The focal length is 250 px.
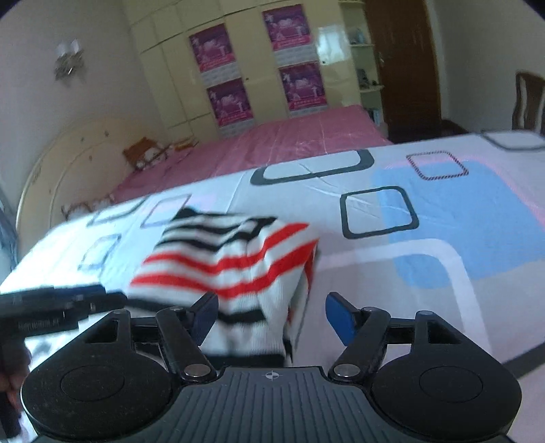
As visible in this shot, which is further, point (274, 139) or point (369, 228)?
point (274, 139)

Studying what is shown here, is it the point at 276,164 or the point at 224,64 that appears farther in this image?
the point at 224,64

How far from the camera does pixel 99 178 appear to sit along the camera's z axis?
1490mm

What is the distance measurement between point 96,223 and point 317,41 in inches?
91.36

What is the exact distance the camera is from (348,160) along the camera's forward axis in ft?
1.61

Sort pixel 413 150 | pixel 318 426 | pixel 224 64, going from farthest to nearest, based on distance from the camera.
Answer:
pixel 224 64, pixel 413 150, pixel 318 426

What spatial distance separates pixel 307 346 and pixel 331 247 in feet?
0.44

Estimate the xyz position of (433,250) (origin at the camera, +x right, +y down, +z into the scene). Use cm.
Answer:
(18.6, 1.9, 25.1)

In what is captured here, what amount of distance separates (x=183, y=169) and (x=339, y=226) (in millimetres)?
1604

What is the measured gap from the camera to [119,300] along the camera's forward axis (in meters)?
0.19

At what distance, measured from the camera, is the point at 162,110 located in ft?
7.48

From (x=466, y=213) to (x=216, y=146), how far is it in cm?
193.6

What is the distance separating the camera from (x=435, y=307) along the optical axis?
0.650ft

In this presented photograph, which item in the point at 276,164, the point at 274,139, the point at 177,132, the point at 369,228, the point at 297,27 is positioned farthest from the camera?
the point at 177,132

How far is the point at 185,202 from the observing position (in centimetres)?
53.3

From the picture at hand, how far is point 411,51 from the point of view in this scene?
6.449 ft

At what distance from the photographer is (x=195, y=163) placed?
1.74 m

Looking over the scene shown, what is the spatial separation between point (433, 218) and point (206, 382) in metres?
0.34

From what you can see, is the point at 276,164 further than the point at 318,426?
Yes

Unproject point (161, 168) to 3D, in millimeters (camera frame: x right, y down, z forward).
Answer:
(-874, -513, 1812)

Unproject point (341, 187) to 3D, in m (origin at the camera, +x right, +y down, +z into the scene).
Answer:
(0.115, -0.078, 0.412)

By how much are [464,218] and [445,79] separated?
3.08m

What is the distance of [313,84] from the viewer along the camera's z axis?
82.77 inches
